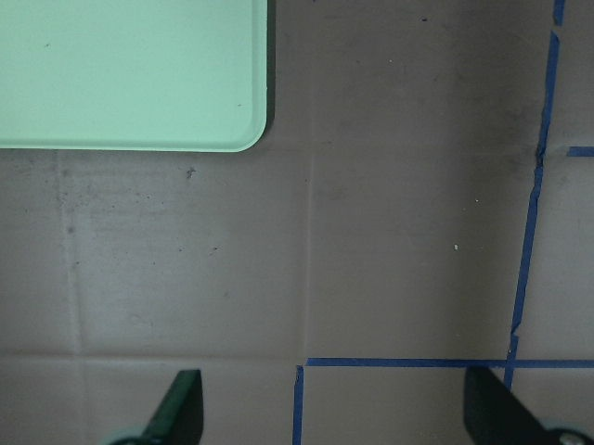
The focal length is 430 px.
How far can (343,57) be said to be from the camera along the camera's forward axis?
0.410 meters

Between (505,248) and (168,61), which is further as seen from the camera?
(505,248)

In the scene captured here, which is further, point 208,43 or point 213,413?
point 213,413

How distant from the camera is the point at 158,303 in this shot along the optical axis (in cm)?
45.8

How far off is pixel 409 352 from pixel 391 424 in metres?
0.091

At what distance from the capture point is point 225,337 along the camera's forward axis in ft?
1.532

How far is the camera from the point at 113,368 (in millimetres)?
472

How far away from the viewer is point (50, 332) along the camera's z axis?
0.462m

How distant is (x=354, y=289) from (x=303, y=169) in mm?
139

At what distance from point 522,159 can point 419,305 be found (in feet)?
0.598

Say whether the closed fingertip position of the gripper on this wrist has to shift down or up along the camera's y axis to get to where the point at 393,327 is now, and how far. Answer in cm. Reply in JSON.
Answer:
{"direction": "down", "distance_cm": 5.5}

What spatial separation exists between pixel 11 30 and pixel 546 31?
1.649 ft

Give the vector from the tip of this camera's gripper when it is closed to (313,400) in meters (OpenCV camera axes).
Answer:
(0.005, 0.142, 0.324)

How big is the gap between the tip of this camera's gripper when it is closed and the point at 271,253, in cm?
29.2

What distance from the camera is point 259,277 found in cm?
45.4

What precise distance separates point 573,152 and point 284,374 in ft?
1.246

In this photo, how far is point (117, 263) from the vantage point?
1.469 ft

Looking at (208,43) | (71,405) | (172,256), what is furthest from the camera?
(71,405)

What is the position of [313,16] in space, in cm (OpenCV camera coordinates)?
(1.4, -19.5, 40.2)

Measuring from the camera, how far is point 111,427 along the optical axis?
487mm

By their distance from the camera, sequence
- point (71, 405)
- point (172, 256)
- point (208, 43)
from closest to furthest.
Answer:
1. point (208, 43)
2. point (172, 256)
3. point (71, 405)

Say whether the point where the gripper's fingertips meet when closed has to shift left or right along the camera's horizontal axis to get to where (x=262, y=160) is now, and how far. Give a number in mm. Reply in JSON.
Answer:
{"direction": "left", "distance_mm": 48}

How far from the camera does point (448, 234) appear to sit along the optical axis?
0.448 m

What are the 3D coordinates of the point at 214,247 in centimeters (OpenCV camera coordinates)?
(-8.6, 2.5, 44.6)

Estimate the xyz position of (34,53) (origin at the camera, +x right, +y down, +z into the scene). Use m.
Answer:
(-0.247, -0.160, 0.402)

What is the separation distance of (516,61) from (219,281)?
36.7cm

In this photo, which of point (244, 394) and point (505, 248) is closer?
point (505, 248)
